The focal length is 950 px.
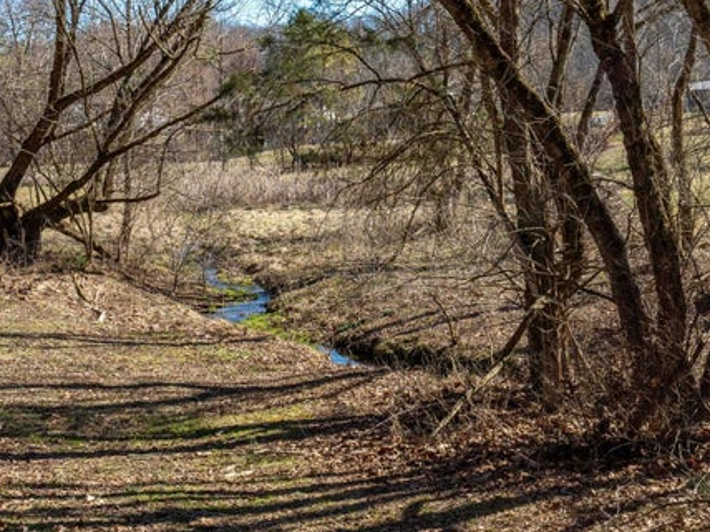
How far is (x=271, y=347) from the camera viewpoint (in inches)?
482

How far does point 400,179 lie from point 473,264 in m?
0.99

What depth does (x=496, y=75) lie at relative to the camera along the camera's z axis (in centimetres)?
608

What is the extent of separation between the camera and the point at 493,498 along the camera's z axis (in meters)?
6.07

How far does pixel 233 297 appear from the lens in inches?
648

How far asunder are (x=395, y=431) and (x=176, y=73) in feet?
29.7

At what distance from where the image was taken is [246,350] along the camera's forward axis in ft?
39.3

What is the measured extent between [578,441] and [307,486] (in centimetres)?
189

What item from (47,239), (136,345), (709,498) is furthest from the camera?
(47,239)

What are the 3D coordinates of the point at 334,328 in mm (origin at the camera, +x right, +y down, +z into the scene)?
(-247, 839, 13204)

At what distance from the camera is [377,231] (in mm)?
8531

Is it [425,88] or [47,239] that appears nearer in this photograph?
[425,88]

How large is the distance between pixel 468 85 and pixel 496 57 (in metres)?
2.06

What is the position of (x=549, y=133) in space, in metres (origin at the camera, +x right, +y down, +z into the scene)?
(1.31, -0.89, 6.23)

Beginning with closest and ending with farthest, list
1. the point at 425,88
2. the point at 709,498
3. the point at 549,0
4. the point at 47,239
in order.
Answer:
the point at 709,498 < the point at 425,88 < the point at 549,0 < the point at 47,239

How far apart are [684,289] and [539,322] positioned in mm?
2008

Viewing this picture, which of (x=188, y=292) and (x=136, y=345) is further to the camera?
(x=188, y=292)

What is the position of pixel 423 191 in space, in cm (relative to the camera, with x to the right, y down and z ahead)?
(57, -62, 777)

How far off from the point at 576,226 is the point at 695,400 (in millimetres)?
1770

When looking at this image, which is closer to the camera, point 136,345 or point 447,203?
point 447,203

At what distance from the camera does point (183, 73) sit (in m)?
15.7

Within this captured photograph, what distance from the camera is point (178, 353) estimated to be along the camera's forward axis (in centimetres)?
1174

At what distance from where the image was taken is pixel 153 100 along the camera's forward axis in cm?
1498
